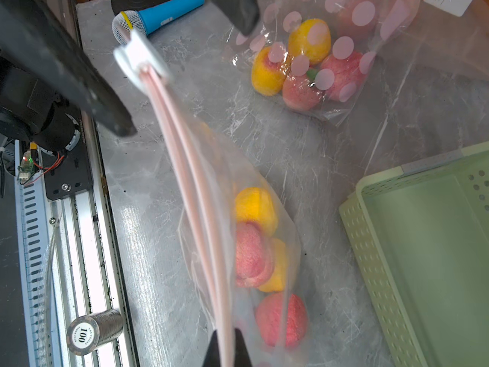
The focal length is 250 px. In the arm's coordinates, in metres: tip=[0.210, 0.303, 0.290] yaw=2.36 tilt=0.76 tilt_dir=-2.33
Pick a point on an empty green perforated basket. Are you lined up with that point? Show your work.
Empty green perforated basket: pixel (476, 275)
Where the gripper would land if lowered vertically: (232, 297)
Offset right in the image ≈ 0.340 m
Offset up in the image ≈ 0.029 m
Image right, in the arm's axes = (cos(yaw), sin(yaw)) = (cos(2.36), sin(2.36)) = (-0.710, 0.704)
Image up, in the arm's axes = (-sin(yaw), cos(yaw)) = (-0.704, -0.710)
Move = offset right × image right + offset up × image up = 0.340 × (-0.710, 0.704) + 0.029 × (-0.704, -0.710) = (-0.262, 0.219) m
Target = tip + move = (0.210, 0.303) + (-0.262, 0.219) = (-0.052, 0.522) m
Distance to move = √((-0.262)² + 0.219²) = 0.341 m
Lined up (within 0.02 m)? 0.341 ≥ 0.02, so no
